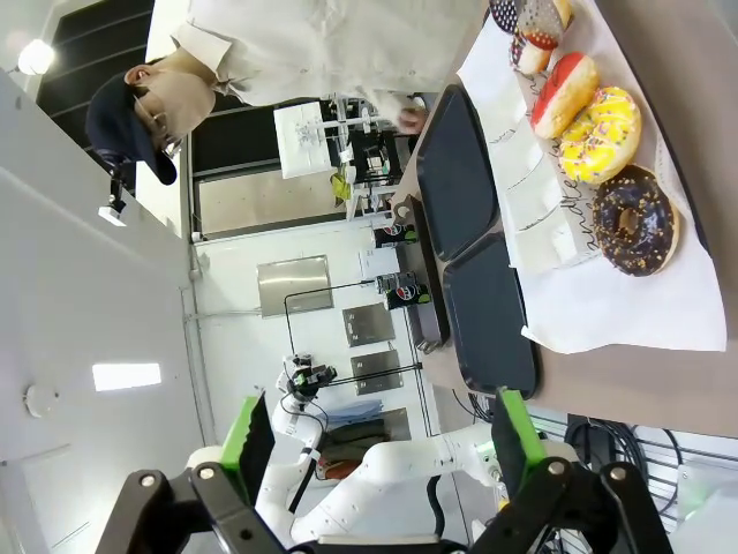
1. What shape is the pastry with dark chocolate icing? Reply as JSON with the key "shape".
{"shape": "ring"}
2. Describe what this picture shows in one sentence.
A sideways view from a gripper shows a table with colorful donuts on white paper, empty black trays and drink cups, with a person in a dark cap and light shirt standing nearby and a white robot arm in the background.
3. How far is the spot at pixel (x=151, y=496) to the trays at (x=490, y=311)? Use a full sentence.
The real-world distance between the spot at pixel (x=151, y=496) and the trays at (x=490, y=311) is approximately 0.68 metres.
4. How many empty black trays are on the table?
Two black trays
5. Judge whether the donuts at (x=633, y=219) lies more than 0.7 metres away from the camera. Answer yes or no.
no
